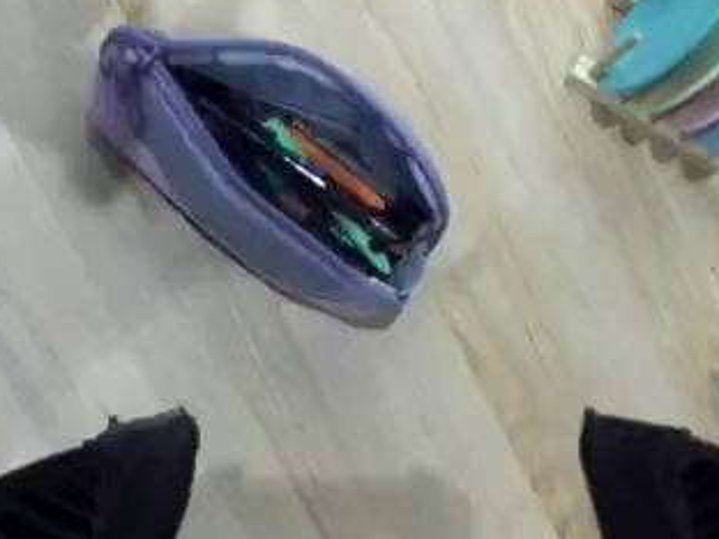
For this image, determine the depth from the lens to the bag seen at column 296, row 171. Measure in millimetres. 494 mm
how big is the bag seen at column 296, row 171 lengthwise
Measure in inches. 8.1 in
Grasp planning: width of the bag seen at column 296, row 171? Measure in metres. 0.118 m
